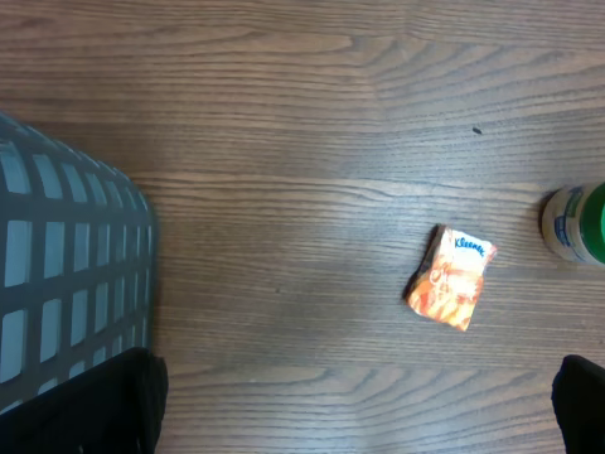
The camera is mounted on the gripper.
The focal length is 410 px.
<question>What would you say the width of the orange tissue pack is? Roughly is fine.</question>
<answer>Somewhere near 51 mm.</answer>
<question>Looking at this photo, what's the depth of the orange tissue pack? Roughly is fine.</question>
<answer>Looks like 324 mm.</answer>
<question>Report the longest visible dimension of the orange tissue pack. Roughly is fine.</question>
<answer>I make the orange tissue pack about 73 mm.</answer>
